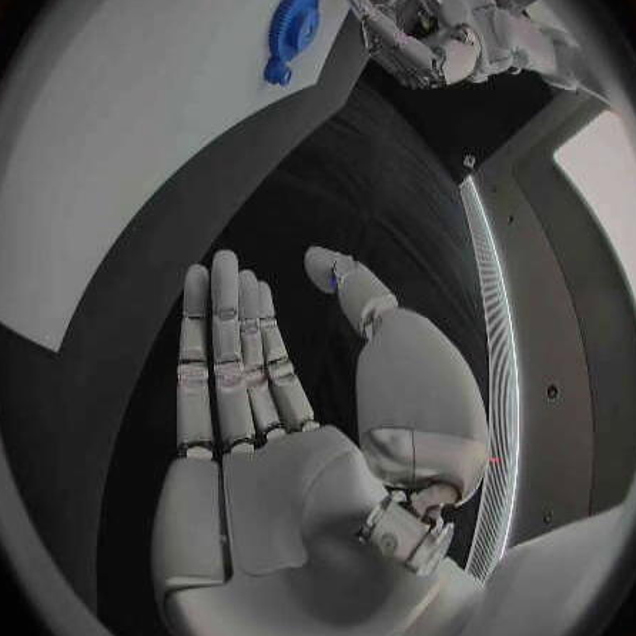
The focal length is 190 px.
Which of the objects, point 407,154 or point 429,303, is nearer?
point 429,303

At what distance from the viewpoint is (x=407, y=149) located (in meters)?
1.306

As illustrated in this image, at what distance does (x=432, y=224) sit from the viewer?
1118 millimetres

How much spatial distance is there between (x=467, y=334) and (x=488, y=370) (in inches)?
16.64

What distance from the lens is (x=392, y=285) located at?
0.753 m

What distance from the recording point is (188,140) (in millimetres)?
92

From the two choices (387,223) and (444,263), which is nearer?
(387,223)

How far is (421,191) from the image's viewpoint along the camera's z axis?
46.13 inches

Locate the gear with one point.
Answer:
(291,24)

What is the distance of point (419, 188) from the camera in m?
1.174

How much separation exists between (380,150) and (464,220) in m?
1.292

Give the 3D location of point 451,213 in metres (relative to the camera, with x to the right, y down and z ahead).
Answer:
(1.233, -0.777, 1.405)

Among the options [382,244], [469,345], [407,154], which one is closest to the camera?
[382,244]

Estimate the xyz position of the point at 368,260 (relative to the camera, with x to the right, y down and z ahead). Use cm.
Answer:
(19.9, -18.2, 71.9)

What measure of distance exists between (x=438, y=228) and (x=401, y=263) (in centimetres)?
65.2

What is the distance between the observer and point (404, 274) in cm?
81.7

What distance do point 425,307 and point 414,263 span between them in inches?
7.49

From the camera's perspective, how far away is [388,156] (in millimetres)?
1078
